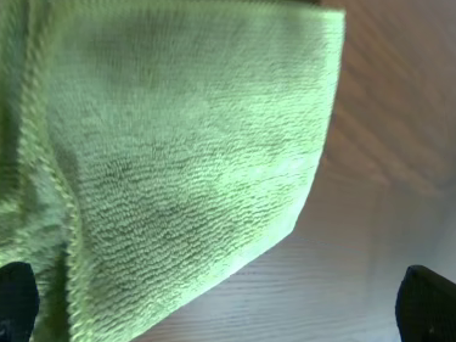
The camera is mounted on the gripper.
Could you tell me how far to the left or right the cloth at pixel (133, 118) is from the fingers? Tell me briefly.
2.2 centimeters to the left, approximately.
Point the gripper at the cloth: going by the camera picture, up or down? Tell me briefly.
In the picture, up.
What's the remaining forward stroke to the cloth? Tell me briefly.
3.3 centimeters from the fingertips.
